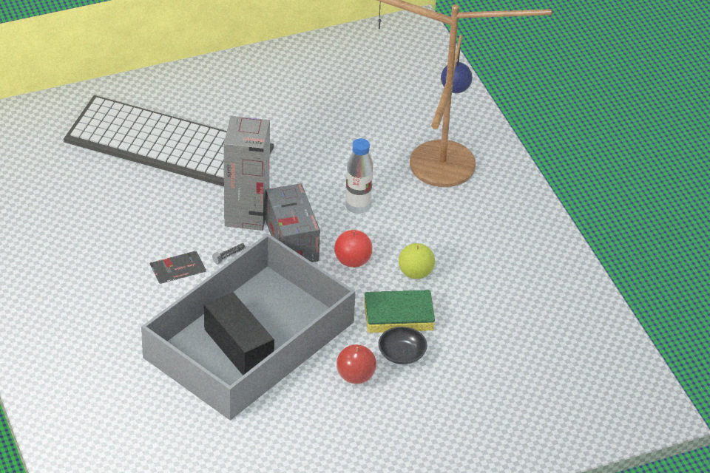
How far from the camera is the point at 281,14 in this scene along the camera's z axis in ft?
13.980

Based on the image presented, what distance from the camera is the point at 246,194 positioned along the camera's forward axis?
385.8 centimetres

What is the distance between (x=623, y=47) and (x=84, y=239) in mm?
1977

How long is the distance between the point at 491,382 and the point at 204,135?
760 mm

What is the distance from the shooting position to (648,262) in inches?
193.54

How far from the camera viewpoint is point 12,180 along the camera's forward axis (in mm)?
3986

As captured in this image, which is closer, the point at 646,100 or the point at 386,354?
the point at 386,354

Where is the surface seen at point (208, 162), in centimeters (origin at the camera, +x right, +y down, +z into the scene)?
(-26.3, -13.2, 401.2)

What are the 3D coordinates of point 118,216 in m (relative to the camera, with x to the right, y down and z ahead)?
(-0.415, -0.034, 3.929)

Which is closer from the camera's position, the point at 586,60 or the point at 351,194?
the point at 351,194

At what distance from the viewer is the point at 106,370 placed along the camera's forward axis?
3668 mm

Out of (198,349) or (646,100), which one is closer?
(198,349)

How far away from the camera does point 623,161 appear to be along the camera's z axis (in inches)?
202.79

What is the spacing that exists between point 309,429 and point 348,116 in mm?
766

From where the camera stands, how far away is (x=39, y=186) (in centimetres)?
397.7

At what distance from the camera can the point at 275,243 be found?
12.447 feet

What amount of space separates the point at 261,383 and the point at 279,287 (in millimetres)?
248
